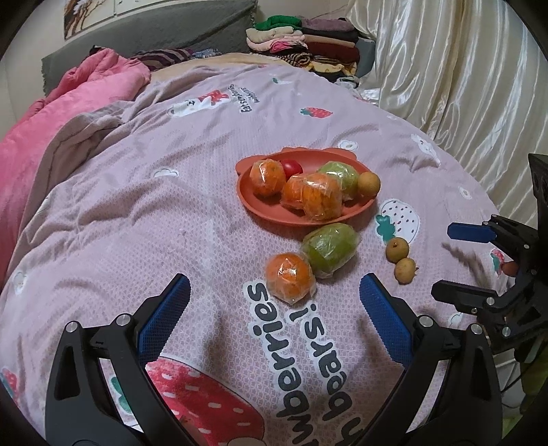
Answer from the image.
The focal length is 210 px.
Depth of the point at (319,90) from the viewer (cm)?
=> 53.4 centimeters
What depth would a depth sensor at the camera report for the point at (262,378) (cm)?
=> 11.6 centimeters
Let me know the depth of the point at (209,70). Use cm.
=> 60.7 centimeters
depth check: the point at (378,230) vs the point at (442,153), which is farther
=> the point at (442,153)
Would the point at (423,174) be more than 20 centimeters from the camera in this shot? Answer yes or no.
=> yes
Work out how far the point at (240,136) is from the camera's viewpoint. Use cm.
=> 30.3 centimeters
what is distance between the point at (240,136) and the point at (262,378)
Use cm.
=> 30.5 centimeters
